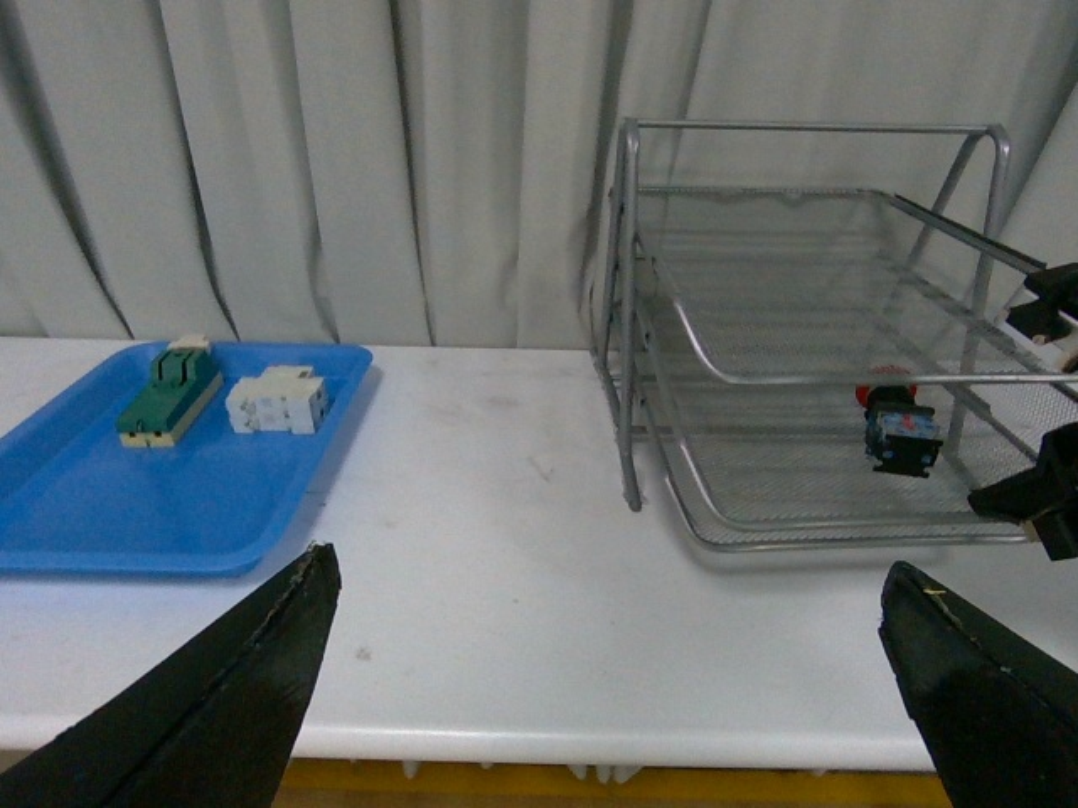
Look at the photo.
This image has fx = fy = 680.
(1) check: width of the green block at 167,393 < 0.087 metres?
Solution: Yes.
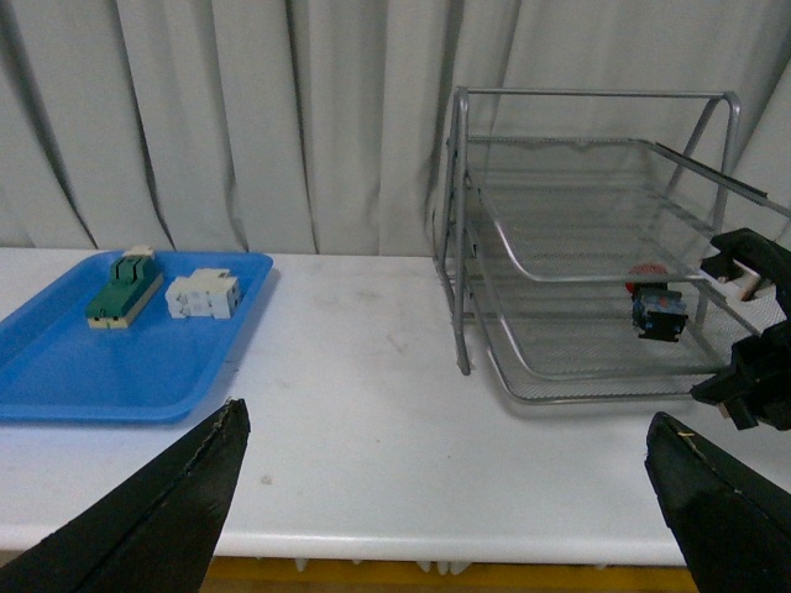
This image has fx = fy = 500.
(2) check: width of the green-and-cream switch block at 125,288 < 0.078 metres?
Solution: Yes.
